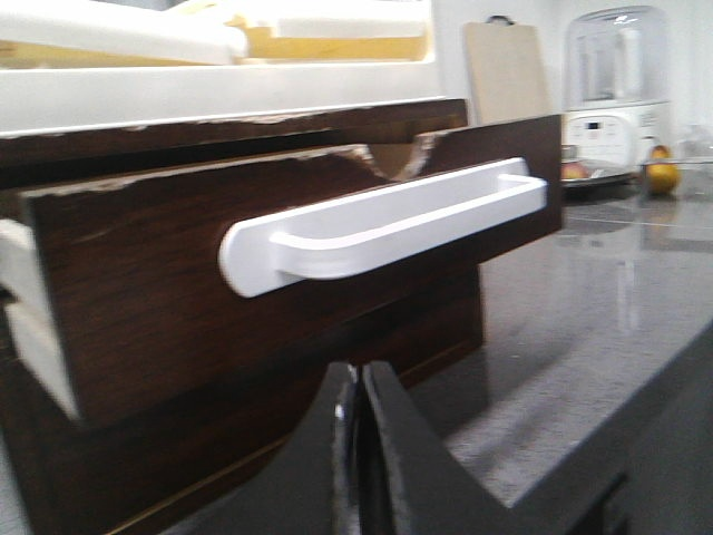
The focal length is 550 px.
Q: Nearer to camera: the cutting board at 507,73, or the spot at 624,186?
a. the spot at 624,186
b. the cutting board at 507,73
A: a.
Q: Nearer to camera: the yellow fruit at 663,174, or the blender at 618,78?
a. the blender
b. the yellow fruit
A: b.
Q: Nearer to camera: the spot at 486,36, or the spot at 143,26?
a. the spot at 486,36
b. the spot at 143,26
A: b.
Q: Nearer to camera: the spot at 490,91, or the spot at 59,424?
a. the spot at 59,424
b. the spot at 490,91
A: a.
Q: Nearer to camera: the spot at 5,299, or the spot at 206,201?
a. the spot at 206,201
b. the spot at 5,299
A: a.
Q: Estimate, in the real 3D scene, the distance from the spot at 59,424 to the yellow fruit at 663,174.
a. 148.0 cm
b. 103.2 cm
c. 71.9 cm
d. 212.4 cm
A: b.
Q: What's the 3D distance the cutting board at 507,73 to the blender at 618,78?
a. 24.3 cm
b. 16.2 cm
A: a.
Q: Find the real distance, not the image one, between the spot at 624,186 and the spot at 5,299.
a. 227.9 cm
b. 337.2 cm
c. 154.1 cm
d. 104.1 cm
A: d.
